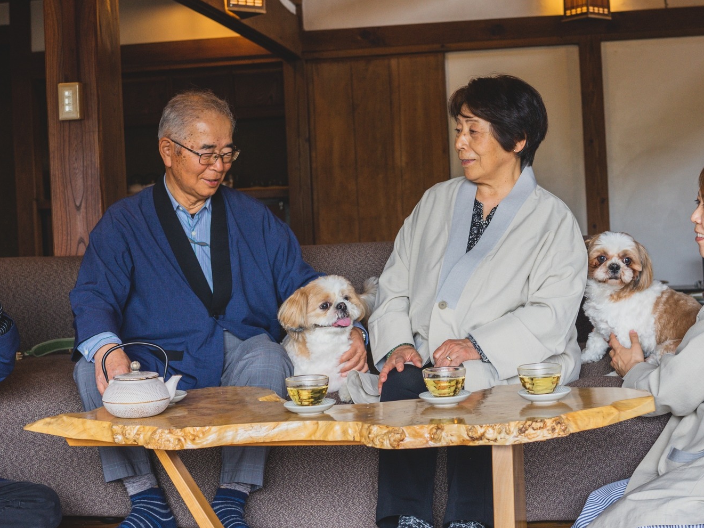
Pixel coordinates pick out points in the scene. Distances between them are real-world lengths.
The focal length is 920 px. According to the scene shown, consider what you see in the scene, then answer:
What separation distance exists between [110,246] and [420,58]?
14.9 feet

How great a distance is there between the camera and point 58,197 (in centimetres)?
388

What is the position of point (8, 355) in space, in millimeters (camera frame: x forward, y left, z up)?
(2532, 952, -253)

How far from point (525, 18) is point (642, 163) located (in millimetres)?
1354

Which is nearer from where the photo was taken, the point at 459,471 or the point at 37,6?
the point at 459,471

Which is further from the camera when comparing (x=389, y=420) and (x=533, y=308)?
(x=533, y=308)

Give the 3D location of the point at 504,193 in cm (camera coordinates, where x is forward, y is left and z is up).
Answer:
(266, -44, 20)

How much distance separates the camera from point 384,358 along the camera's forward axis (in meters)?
2.58

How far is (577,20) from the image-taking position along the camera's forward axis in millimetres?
6614

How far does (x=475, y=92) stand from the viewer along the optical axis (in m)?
2.57

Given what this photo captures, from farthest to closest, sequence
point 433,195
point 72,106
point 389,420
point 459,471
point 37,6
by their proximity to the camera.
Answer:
point 37,6 > point 72,106 > point 433,195 > point 459,471 > point 389,420

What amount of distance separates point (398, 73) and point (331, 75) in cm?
50

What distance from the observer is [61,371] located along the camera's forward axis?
2.95m

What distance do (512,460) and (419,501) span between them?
602mm

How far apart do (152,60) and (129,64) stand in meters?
0.18

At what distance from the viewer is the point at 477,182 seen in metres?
2.67

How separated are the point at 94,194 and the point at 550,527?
2.27 metres

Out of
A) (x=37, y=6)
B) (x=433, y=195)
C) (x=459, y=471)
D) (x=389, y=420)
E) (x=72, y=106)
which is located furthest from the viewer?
(x=37, y=6)

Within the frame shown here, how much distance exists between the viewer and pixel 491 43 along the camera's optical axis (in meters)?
6.73

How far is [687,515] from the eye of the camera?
205 cm

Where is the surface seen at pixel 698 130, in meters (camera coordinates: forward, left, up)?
(6.75, -2.50, 0.97)

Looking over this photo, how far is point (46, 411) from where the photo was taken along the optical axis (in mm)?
2755

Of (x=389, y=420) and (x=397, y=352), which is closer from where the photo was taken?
(x=389, y=420)
